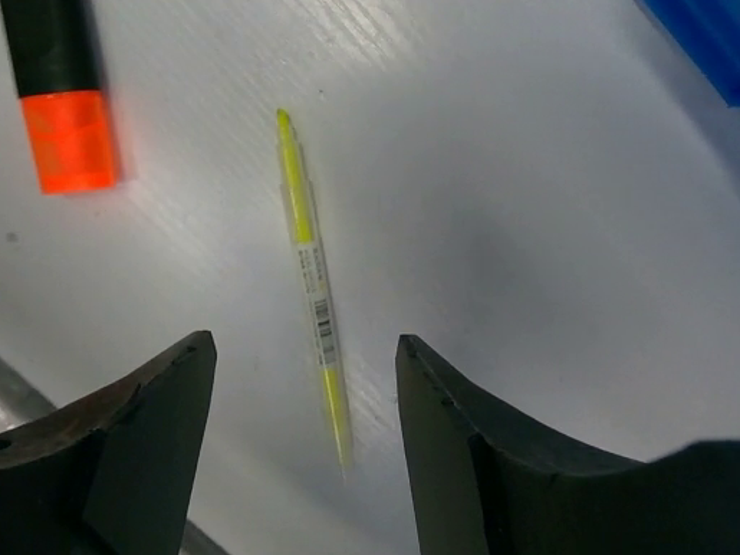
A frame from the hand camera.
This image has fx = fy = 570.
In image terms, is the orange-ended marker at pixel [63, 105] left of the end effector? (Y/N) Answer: Y
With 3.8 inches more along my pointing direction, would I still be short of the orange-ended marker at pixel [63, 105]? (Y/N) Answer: N
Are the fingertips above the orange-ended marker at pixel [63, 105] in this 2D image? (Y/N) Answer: N
